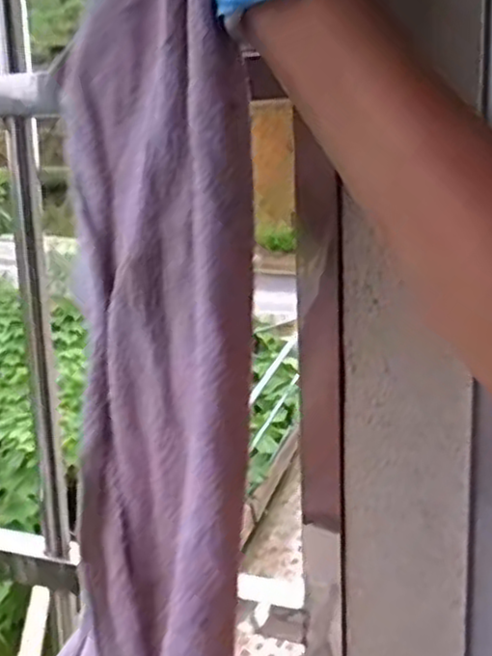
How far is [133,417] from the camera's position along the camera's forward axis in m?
0.306

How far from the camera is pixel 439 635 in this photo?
19.23 inches

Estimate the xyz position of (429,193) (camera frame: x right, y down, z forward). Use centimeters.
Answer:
(7.7, -5.6, 29.4)

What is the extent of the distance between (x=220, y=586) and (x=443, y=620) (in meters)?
0.284

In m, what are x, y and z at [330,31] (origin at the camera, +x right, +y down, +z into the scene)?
(0.035, -0.123, 0.295)

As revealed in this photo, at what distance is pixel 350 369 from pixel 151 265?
0.696ft

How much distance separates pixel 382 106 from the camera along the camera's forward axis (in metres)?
0.296

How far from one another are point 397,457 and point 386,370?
0.060 m

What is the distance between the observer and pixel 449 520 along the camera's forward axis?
46.9 cm

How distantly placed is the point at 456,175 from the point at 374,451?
0.246m

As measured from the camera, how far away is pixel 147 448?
0.992ft

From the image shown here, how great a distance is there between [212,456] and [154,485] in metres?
0.041

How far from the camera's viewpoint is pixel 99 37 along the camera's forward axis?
0.372 m

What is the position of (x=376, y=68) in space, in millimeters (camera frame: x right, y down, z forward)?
(55, -108, 295)

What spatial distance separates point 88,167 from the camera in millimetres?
363

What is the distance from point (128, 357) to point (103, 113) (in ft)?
0.446

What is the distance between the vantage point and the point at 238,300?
29.5 cm

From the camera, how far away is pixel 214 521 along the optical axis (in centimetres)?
26.8
